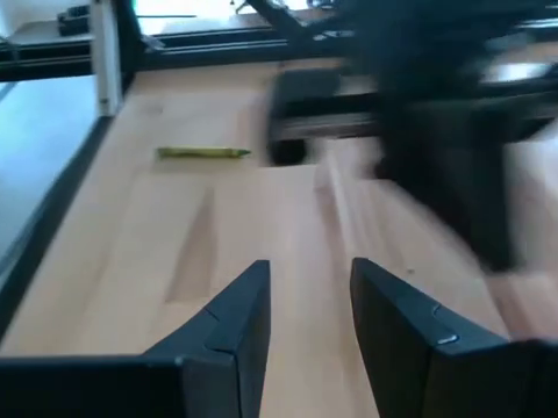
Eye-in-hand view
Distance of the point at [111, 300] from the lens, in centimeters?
Approx. 25.4 cm

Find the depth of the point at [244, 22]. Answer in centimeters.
Approx. 53.2 cm

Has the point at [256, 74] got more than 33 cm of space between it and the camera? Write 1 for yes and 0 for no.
1

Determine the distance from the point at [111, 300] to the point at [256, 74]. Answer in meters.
Approx. 0.328 m

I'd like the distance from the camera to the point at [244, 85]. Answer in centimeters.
Approx. 45.4 cm

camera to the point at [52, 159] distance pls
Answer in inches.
Approx. 14.7 in

